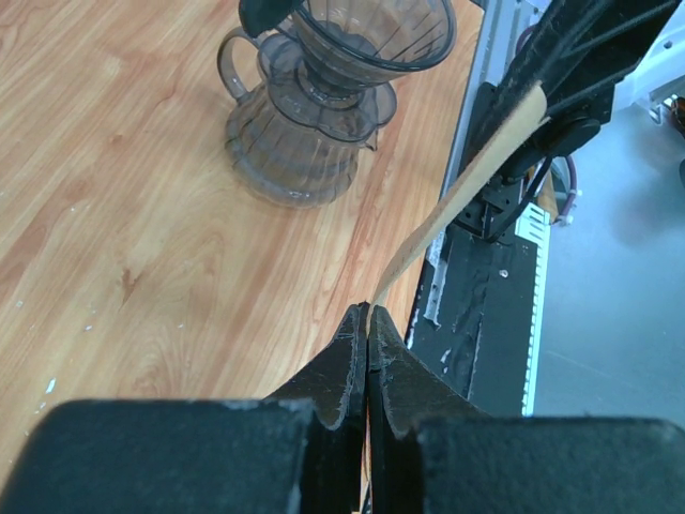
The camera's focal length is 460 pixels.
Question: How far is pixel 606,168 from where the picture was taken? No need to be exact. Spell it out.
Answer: fifty-six centimetres

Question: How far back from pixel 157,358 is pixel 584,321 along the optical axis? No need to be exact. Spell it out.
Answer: fifteen centimetres

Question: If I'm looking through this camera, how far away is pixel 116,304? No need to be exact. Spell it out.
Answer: thirty-one centimetres

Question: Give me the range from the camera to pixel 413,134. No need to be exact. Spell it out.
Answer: forty-six centimetres

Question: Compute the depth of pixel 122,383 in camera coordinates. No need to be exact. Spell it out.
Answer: twenty-nine centimetres

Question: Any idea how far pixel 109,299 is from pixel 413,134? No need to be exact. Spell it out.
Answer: thirty-one centimetres

